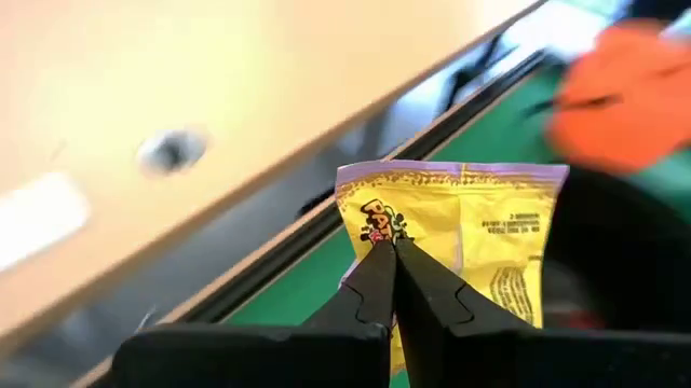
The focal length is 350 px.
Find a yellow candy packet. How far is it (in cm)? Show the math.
Pixel: (471, 209)
Endpoints: (339, 210), (543, 245)
Size in the image = sqrt((543 - 339)^2 + (245 - 210)^2) = 207 px
True size: about 7.6 cm
Depth = focal length * true size / size in the image = 350 * 7.6 / 207 = 12.9 cm
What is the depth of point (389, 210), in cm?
12.2
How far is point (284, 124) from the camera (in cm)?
45.0
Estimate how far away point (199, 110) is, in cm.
45.0
